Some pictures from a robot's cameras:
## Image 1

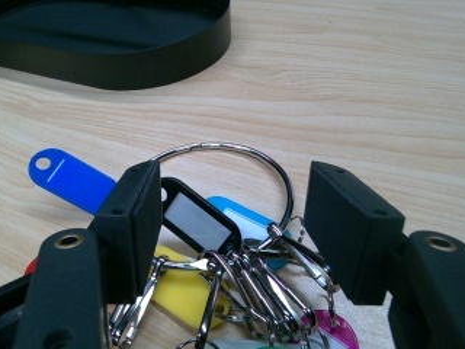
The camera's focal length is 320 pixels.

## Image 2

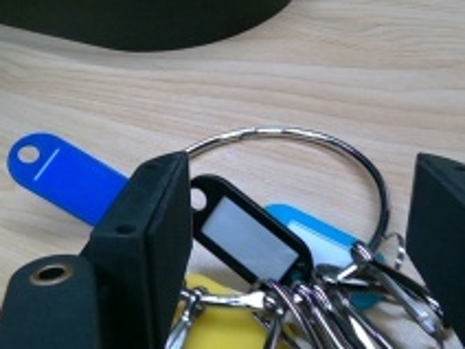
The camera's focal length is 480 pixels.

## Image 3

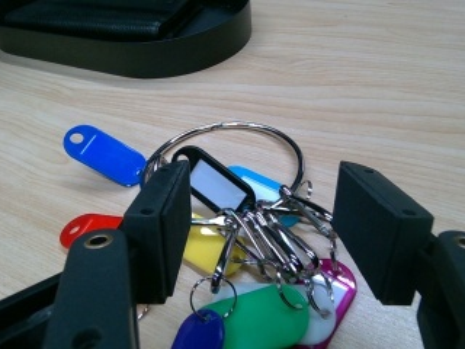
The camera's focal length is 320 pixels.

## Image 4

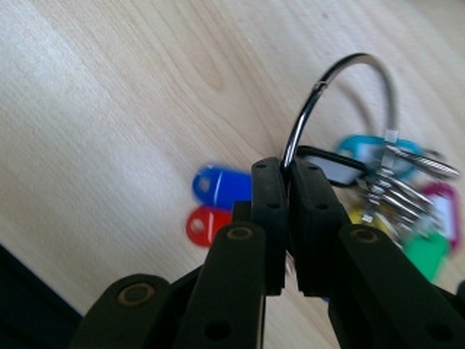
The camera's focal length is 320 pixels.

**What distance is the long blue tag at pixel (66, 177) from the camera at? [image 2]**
16.4cm.

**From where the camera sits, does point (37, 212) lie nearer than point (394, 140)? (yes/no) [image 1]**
Yes.

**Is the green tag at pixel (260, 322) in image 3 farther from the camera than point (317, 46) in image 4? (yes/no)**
No.

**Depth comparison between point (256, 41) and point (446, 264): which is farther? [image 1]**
Point (256, 41).

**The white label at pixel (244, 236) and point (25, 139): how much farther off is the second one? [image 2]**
2.6cm.

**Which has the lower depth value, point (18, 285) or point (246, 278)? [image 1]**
Point (18, 285).

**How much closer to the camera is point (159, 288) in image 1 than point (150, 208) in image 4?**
3.7cm.

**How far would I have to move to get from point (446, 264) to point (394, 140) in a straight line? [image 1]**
13.8cm.

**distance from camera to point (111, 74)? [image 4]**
14.8cm.

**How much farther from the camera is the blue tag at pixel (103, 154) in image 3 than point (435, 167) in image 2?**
7.6cm.

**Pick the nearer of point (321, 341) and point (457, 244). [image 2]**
Point (457, 244).

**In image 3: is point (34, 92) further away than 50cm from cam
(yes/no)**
No.

